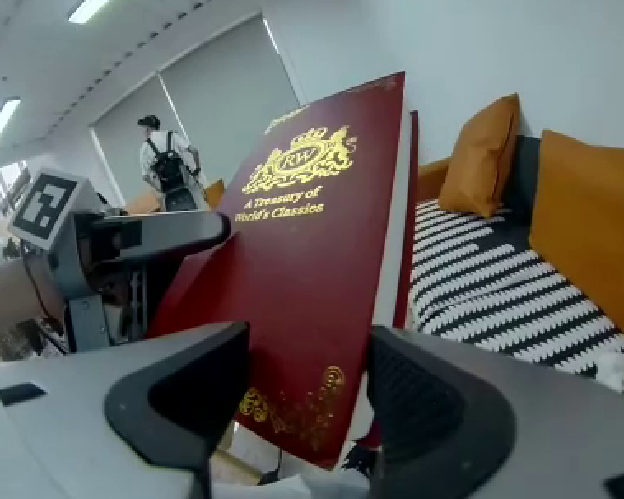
(1) If you stretched a string from point x=214, y=109 straight to point x=256, y=125, how long would it be in m?
Solution: 0.64 m
(2) need distance point x=132, y=9 to point x=147, y=17
Give it in m.
Solution: 0.30 m
(3) How far off is point x=254, y=107 from point x=275, y=25 in m?
Solution: 1.07 m
